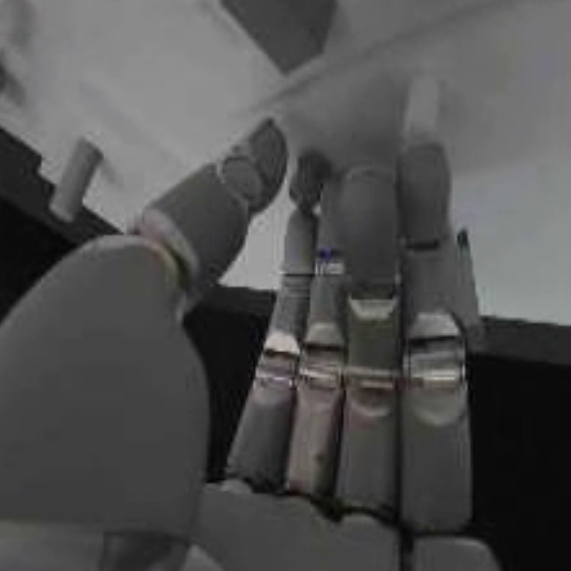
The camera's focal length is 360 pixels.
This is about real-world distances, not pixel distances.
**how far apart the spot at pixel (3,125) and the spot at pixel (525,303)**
14.7 inches

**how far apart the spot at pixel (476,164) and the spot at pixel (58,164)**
9.8 inches

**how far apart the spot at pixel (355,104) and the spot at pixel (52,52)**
5.3 inches

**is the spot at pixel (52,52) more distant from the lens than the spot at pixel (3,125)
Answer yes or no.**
No

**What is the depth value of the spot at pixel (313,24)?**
2.6 inches

